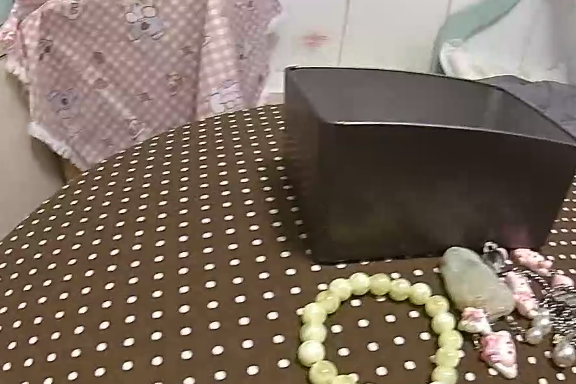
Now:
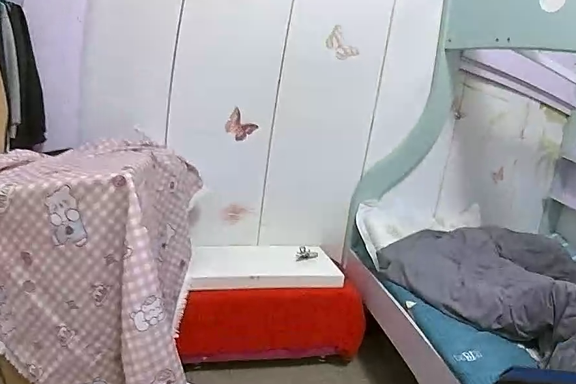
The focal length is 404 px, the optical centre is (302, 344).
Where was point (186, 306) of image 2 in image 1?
hidden
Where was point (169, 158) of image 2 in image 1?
out of view
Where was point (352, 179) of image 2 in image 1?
[437, 18]
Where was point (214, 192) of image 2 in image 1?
[293, 20]
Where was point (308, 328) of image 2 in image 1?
hidden
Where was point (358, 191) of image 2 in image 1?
[442, 30]
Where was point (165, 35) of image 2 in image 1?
out of view
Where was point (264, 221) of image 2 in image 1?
[345, 49]
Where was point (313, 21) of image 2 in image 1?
out of view
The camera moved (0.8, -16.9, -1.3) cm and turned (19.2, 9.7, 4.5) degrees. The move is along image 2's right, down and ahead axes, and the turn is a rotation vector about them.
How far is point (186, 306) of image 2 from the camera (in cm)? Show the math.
Match in image 1: hidden, so can't triangulate
Depth ≈ 130.7 cm
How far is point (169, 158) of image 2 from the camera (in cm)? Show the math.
Match in image 1: out of view, so can't triangulate
Depth ≈ 109.4 cm
